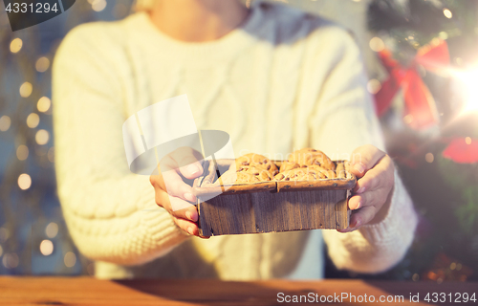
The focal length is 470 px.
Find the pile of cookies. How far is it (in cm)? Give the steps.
Location: (286, 171)
Edge pixels: (216, 180), (342, 165)
Span in the image = sqrt((342 - 216)^2 + (180 - 165)^2) = 127 px
Actual span ≈ 17.4 cm
Distance = focal length * actual span / span in the image = 470 * 17.4 / 127 = 64.4 cm
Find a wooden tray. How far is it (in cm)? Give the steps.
Location: (271, 204)
Edge pixels: (197, 204), (346, 202)
Span in the image = sqrt((346 - 197)^2 + (204 - 202)^2) = 149 px
Actual span ≈ 19.0 cm
Distance = focal length * actual span / span in the image = 470 * 19.0 / 149 = 59.9 cm
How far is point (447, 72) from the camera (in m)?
0.837
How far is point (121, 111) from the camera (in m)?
0.917
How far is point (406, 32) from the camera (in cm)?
85.3
